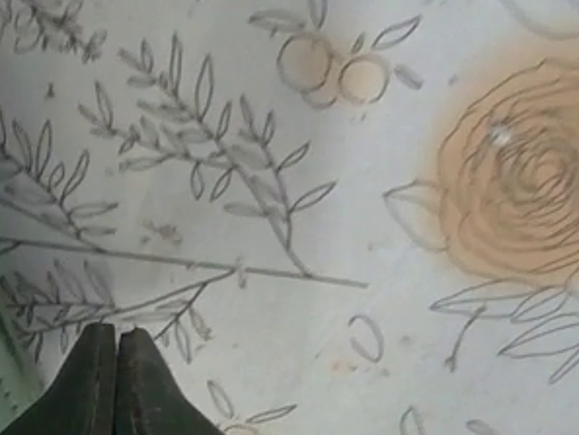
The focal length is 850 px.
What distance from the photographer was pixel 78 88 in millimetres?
141

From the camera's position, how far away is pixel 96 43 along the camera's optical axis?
139 millimetres

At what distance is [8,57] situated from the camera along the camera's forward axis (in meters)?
0.137

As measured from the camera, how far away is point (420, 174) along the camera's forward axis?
0.513 feet

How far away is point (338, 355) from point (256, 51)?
0.200 feet

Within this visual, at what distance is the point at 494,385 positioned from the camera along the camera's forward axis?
175 mm

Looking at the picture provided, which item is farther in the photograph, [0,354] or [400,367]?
[400,367]

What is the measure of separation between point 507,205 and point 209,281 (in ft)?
0.181

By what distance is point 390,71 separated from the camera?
14.9 cm

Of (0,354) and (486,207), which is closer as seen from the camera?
(0,354)

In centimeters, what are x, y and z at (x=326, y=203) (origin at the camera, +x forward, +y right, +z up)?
(15.6, 0.6, 0.2)

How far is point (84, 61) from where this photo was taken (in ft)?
0.457

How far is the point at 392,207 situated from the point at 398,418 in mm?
45

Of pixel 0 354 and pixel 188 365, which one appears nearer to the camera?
pixel 0 354

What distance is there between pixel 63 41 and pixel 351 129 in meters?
0.052

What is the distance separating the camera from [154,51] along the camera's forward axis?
141 mm

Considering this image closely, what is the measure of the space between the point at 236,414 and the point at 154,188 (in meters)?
0.050

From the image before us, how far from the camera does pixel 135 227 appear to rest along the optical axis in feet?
0.496

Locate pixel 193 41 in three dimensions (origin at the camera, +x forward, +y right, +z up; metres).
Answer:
(0.141, -0.016, 0.029)

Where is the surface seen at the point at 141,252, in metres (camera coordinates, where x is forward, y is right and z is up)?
(0.153, -0.027, -0.006)

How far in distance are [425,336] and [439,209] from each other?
2.6 centimetres
